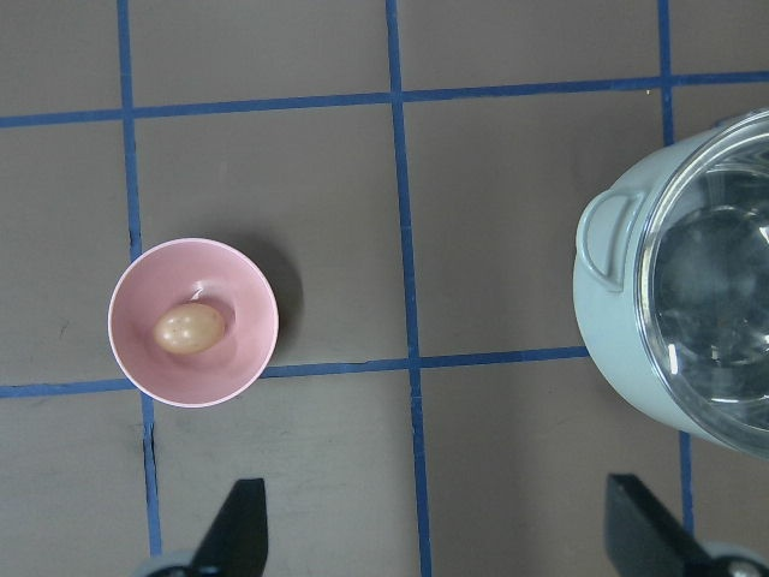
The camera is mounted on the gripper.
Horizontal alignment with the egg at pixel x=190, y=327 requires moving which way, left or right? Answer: left
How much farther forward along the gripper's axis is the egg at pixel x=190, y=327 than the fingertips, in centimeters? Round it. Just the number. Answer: 31
